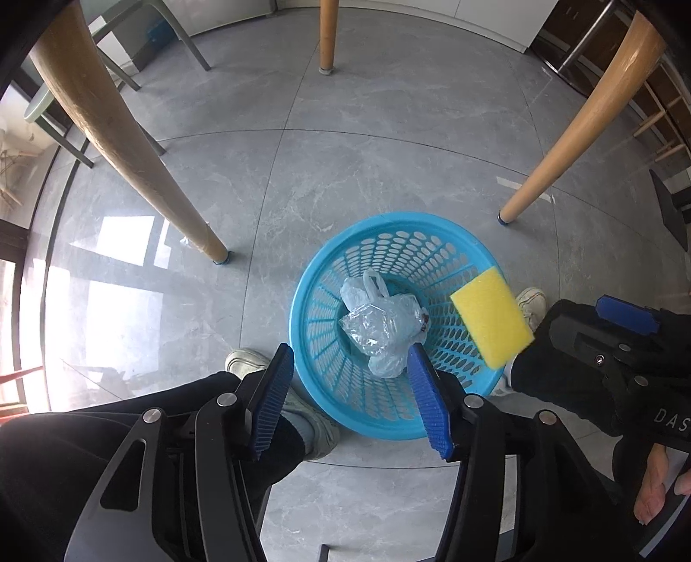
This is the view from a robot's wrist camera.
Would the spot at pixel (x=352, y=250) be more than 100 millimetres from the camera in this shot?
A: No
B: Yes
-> B: Yes
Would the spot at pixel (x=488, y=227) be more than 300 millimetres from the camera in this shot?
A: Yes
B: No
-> A: Yes
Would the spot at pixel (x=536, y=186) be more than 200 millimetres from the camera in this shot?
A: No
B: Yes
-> B: Yes
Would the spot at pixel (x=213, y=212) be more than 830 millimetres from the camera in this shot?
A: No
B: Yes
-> A: No
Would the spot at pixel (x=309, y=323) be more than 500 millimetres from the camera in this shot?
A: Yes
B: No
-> B: No
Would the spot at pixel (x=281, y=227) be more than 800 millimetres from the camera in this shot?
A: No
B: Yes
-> A: No
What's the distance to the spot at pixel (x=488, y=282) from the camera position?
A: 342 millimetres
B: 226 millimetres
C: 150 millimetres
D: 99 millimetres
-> B: 226 millimetres
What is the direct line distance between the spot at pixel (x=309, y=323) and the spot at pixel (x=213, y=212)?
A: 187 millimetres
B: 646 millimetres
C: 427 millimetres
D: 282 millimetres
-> C: 427 millimetres
